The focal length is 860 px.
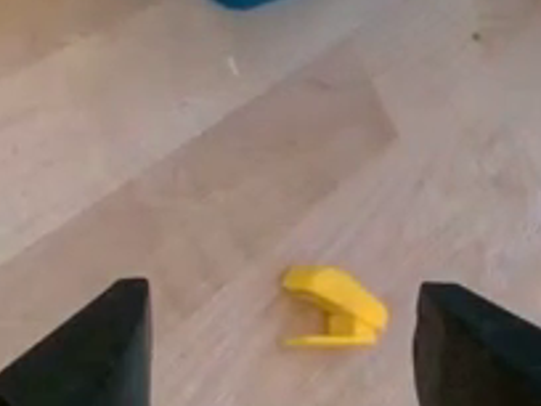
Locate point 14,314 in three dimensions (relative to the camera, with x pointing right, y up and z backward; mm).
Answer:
(-72, -31, -239)

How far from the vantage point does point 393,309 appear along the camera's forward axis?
350 mm

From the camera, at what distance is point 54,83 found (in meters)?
0.261

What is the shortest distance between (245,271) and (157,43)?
0.277 feet

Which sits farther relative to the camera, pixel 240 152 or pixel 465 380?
pixel 240 152

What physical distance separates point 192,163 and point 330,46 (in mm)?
94

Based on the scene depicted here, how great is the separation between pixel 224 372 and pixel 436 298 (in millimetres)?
193

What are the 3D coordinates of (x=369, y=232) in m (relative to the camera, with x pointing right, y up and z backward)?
(0.039, -0.011, -0.349)

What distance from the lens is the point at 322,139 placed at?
34.1cm

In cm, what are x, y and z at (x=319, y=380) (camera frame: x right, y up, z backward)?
(1.7, -6.3, -31.5)

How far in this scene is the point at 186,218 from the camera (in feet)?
0.943

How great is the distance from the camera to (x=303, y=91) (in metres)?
0.339

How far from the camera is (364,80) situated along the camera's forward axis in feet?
1.203

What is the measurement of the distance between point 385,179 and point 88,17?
0.483ft

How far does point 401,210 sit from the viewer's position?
36.6 centimetres

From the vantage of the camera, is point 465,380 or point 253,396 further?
point 253,396

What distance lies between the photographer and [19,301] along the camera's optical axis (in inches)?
9.47

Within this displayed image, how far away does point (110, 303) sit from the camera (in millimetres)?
97

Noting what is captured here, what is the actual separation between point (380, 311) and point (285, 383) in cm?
4.4

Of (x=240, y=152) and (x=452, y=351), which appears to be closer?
(x=452, y=351)

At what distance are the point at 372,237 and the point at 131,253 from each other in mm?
117
